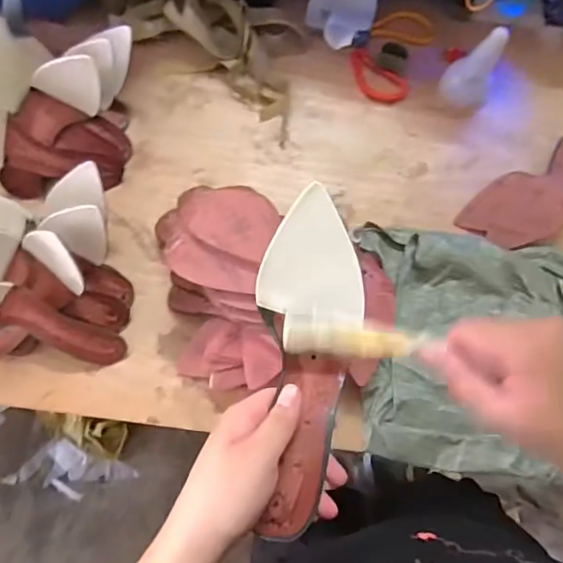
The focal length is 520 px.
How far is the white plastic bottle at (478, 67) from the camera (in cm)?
70.3
